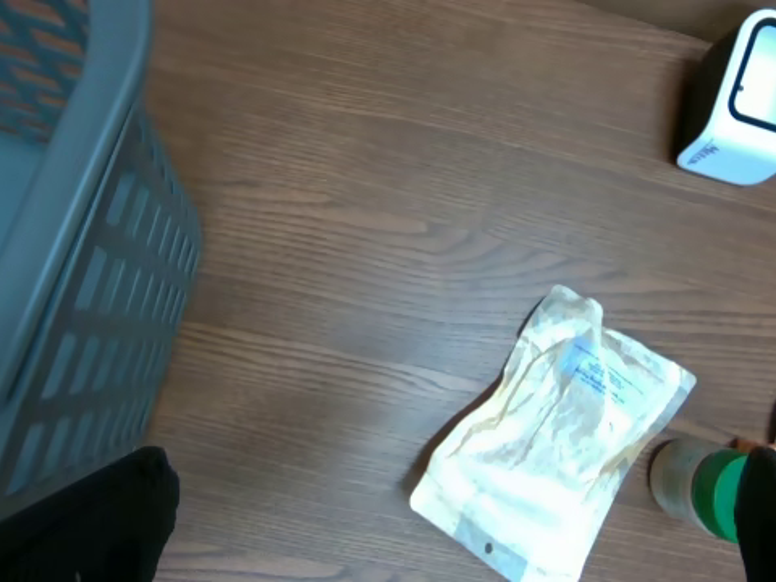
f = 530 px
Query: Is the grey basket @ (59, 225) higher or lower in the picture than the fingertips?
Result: higher
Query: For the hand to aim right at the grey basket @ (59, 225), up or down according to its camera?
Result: up
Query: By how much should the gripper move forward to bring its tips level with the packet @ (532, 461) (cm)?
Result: 24 cm
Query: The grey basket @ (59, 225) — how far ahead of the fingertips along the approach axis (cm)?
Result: 8 cm
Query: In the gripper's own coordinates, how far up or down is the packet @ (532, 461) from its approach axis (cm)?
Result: 23 cm down
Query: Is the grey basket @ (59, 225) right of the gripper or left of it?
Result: left
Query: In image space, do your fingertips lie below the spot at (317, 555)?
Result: no
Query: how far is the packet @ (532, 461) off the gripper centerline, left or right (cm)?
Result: 8 cm to the right
